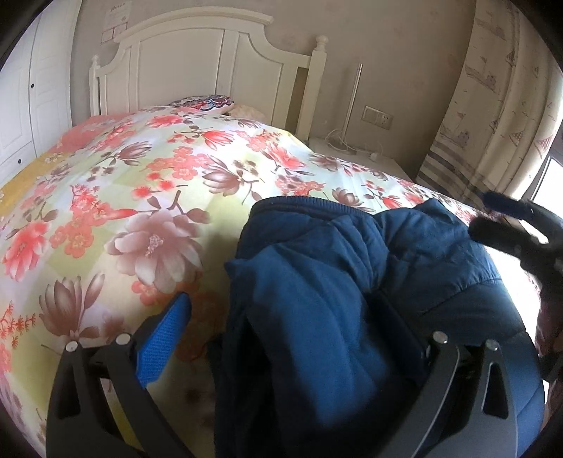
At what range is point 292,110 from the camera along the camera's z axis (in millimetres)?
972

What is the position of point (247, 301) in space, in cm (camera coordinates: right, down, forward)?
(-1.4, 3.0, 8.8)

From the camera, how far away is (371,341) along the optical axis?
0.084m

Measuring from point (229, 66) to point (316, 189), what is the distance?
0.966m

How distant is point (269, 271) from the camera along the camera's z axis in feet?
0.310

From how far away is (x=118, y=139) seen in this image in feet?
0.809

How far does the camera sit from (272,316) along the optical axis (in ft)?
0.260

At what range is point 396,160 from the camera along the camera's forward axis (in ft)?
3.579

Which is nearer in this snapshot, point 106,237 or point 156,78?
point 106,237

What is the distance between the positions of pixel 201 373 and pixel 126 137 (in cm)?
33.8

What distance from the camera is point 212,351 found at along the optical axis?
12.3 cm

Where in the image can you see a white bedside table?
(355, 159)

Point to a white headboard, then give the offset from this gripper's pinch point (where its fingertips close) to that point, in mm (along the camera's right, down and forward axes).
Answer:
(211, 60), offset (-351, -910, 677)

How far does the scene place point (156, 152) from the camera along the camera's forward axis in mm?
230

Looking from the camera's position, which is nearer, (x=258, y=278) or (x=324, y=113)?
(x=258, y=278)

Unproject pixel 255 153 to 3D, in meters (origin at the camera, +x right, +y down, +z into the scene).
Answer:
(-0.039, -0.124, 0.326)

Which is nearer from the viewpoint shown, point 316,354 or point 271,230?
point 316,354

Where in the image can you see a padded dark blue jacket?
(334,282)

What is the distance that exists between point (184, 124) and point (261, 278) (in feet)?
1.079

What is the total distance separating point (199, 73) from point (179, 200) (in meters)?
1.092

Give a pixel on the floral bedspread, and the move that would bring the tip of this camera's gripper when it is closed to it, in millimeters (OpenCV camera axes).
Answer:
(141, 183), offset (-141, -84, 53)
